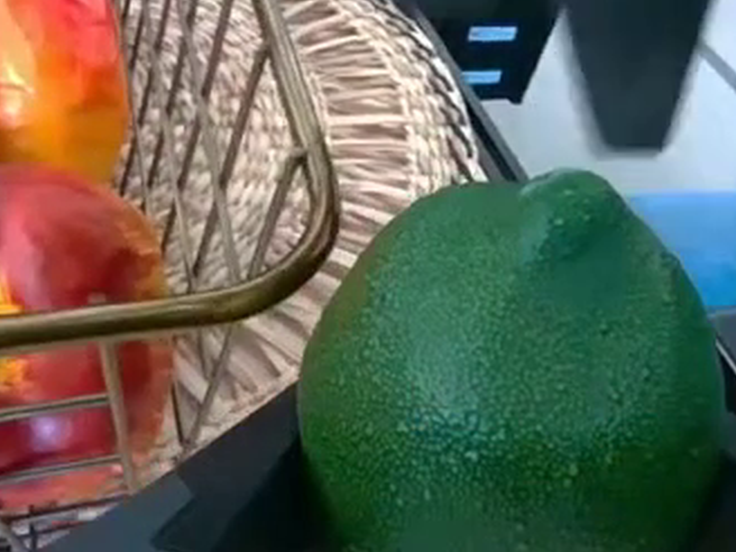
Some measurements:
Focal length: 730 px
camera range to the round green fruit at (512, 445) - 6.9 centimeters
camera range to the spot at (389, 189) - 28.9 centimeters
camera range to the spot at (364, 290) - 8.1 centimeters
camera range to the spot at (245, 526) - 6.9 centimeters
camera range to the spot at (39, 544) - 18.3 centimeters
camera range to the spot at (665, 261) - 7.7 centimeters
